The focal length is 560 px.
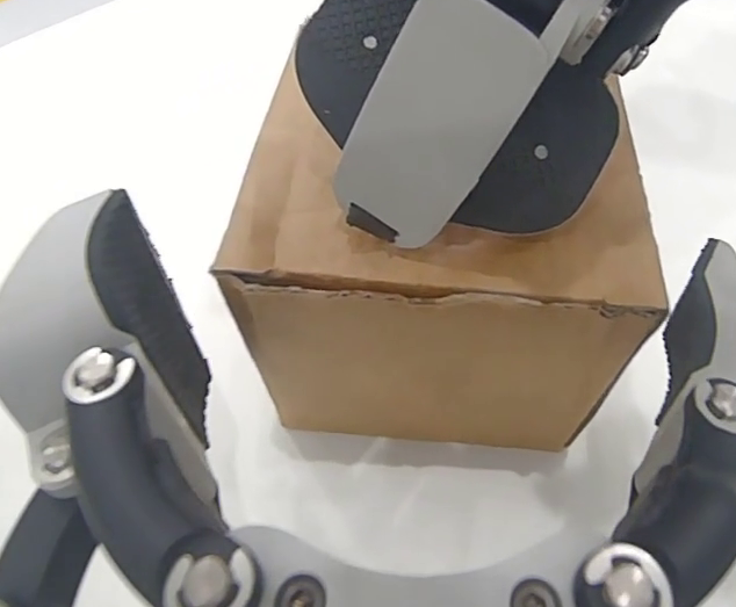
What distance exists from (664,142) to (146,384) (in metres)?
0.227

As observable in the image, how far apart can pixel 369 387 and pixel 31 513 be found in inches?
2.78

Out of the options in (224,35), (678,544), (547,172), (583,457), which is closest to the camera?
(678,544)

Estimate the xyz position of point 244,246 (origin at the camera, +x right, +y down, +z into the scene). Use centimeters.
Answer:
(-2.3, -1.1, 10.4)

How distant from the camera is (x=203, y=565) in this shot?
2.59 inches

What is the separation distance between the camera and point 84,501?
0.073m

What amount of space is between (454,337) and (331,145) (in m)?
0.047

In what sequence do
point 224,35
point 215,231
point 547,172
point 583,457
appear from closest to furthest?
point 547,172
point 583,457
point 215,231
point 224,35

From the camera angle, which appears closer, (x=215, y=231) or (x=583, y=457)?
(x=583, y=457)

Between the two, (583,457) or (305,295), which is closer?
(305,295)

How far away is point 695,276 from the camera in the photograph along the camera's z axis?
0.337 ft

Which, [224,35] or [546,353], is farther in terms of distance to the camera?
[224,35]

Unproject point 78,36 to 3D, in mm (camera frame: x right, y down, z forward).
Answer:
(-152, -138, 280)

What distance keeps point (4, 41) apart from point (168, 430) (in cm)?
171.7

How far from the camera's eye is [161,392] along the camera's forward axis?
0.282 ft

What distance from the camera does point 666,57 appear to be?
25.1 centimetres

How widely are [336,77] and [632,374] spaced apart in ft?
0.427

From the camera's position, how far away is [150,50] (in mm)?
272

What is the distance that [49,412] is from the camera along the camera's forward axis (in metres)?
0.085

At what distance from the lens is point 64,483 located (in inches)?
3.25

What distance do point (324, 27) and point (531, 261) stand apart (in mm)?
58

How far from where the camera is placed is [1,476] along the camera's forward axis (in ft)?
0.555

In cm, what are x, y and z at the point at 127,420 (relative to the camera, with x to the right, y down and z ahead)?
(-3.1, 1.5, 7.8)
